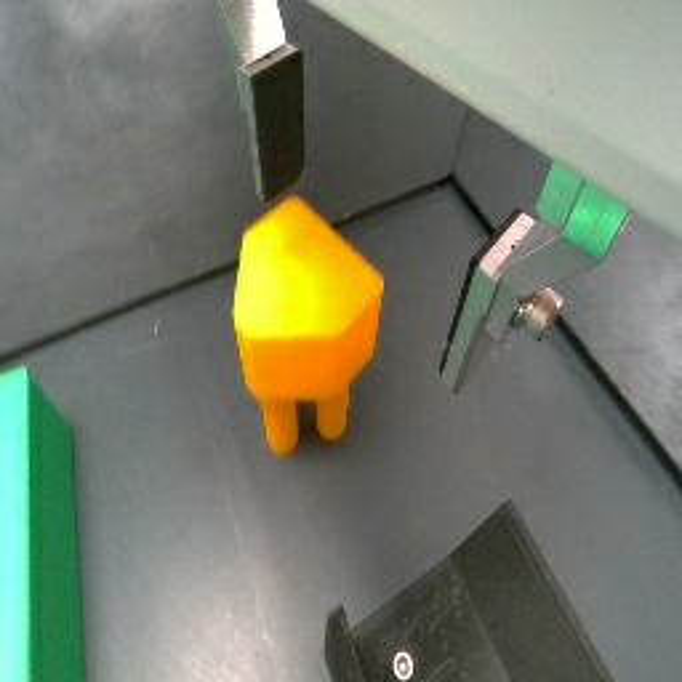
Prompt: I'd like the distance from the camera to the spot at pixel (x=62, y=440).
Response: 24.1cm.

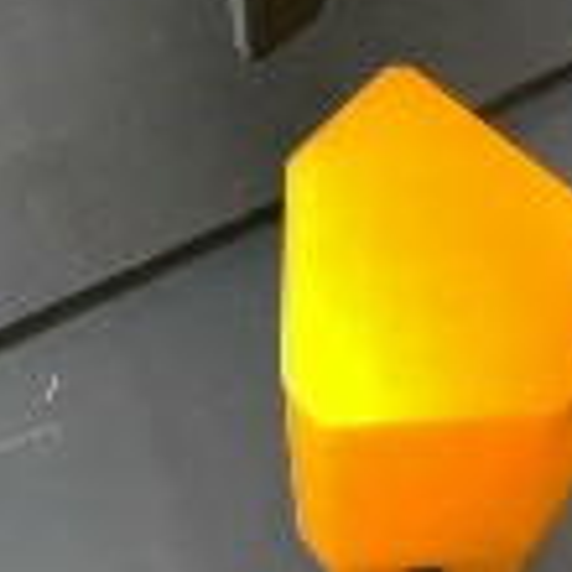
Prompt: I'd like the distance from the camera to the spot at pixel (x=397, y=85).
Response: 16.4cm.

